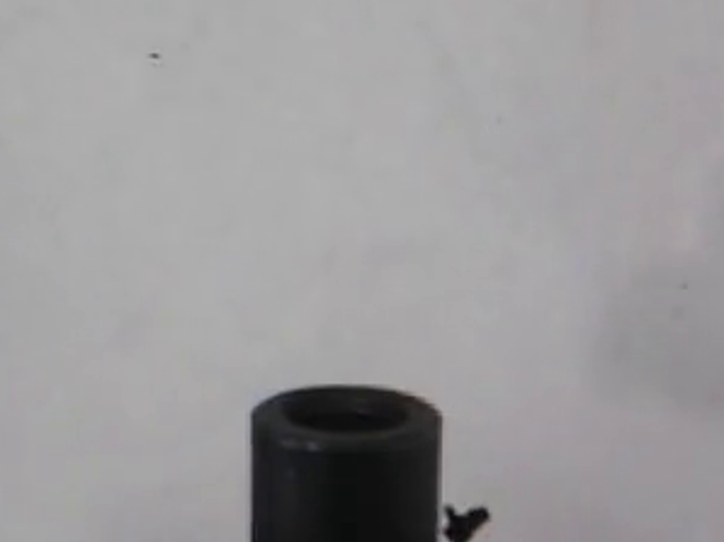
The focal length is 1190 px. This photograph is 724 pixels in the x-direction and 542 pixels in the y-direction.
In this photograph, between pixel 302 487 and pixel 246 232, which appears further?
pixel 246 232

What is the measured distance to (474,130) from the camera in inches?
8.18

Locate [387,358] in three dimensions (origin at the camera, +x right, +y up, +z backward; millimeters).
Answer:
(5, -16, -219)

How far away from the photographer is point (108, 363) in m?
0.228

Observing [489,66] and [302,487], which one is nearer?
[302,487]

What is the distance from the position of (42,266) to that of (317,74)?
0.212 feet

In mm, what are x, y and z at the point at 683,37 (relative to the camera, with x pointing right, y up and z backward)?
(53, 38, -199)

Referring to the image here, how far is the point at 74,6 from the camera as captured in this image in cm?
21.4

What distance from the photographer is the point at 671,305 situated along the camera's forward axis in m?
0.209

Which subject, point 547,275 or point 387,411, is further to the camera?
point 547,275

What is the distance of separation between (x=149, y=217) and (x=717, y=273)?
102 millimetres

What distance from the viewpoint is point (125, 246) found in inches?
8.75

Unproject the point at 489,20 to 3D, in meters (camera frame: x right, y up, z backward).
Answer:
(0.022, 0.042, -0.204)

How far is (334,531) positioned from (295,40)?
0.123 metres

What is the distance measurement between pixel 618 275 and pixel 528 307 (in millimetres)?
16

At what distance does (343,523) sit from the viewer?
0.105 metres

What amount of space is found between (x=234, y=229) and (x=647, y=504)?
3.53 inches

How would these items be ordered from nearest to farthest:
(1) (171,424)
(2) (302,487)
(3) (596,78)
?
1. (2) (302,487)
2. (3) (596,78)
3. (1) (171,424)

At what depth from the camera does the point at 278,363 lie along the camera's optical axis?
22.2cm

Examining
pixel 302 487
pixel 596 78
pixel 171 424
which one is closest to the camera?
pixel 302 487

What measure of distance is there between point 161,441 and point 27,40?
0.259ft

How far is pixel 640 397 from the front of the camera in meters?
0.213

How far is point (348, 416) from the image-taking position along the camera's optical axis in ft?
0.387
